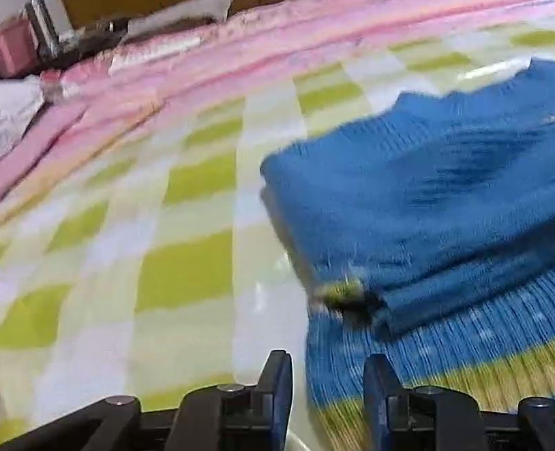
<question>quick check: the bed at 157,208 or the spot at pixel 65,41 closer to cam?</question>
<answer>Of the bed at 157,208 and the spot at pixel 65,41, the lower depth value goes to the bed at 157,208.</answer>
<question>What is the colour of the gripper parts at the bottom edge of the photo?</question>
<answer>Black.</answer>
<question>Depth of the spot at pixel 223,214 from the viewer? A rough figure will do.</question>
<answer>Relative to the camera, the spot at pixel 223,214 sits at a depth of 319 mm.</answer>
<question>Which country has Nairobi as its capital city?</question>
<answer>Nairobi is the capital city of Kenya.</answer>
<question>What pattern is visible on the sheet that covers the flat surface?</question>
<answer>The sheet has a checked pattern of alternating light and green blocks.</answer>
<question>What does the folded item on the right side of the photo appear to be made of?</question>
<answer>Fabric.</answer>
